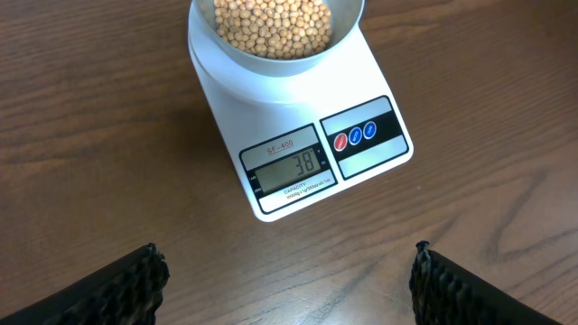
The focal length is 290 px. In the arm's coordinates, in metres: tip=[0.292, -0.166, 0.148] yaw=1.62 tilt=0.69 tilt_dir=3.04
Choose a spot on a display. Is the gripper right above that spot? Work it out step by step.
Display: pixel (295, 166)
Spot straight below the gripper: (267, 244)
Error right in the picture ≈ 0.021 m
Error up in the picture ≈ 0.063 m
Picture right, in the arm's axes = (cos(yaw), sin(yaw)) = (cos(1.62), sin(1.62)) = (-0.049, 0.999)
Picture up, in the arm's axes = (-sin(yaw), cos(yaw)) = (-0.999, -0.049)
Move = error right × picture right + error up × picture up = 0.021 × (-0.049, 0.999) + 0.063 × (-0.999, -0.049) = (-0.064, 0.018) m
New position = tip + move = (0.292, -0.166) + (-0.064, 0.018) = (0.228, -0.148) m
Distance to move = √((-0.064)² + 0.018²) = 0.066 m
Lined up (within 0.02 m)? 0.066 ≥ 0.02, so no
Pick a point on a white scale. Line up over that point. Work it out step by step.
White scale: pixel (312, 126)
Spot straight below the gripper: (267, 244)
Error right in the picture ≈ 0.034 m
Error up in the picture ≈ 0.097 m
Picture right, in the arm's axes = (cos(yaw), sin(yaw)) = (cos(1.62), sin(1.62)) = (-0.049, 0.999)
Picture up, in the arm's axes = (-sin(yaw), cos(yaw)) = (-0.999, -0.049)
Move = error right × picture right + error up × picture up = 0.034 × (-0.049, 0.999) + 0.097 × (-0.999, -0.049) = (-0.099, 0.029) m
New position = tip + move = (0.292, -0.166) + (-0.099, 0.029) = (0.193, -0.137) m
Distance to move = √((-0.099)² + 0.029²) = 0.103 m
Lined up before moving (within 0.02 m)? 0.103 ≥ 0.02, so no
